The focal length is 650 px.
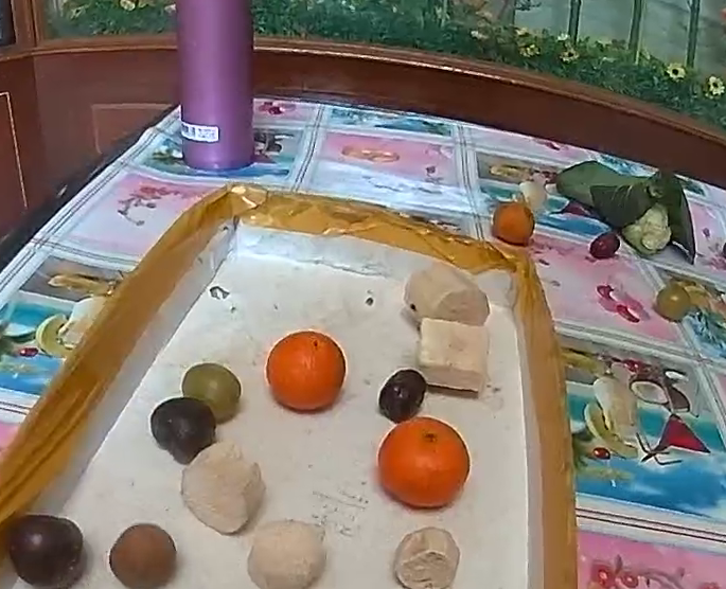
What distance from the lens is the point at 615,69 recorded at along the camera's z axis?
134.3 cm

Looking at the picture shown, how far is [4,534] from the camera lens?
171 millimetres

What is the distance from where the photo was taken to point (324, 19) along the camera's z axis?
1330 millimetres

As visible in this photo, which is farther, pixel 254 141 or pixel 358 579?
pixel 254 141

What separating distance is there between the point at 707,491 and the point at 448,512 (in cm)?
14.8

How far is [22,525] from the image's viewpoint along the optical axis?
17.6 cm

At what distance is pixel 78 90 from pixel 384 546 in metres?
1.39

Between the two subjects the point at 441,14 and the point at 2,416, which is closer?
the point at 2,416

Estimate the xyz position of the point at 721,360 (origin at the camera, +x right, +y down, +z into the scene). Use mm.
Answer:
(247, 28, 395)

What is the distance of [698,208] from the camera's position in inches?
24.42

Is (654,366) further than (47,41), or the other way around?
(47,41)

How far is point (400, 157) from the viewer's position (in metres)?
0.61

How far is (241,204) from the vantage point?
14.69 inches

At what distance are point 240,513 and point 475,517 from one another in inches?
3.73

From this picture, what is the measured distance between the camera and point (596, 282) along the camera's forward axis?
17.83 inches

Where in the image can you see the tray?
(551, 391)

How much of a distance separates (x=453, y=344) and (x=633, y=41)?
53.18 inches

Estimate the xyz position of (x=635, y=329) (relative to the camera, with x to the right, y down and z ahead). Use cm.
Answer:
(18.0, 1.4, 40.2)
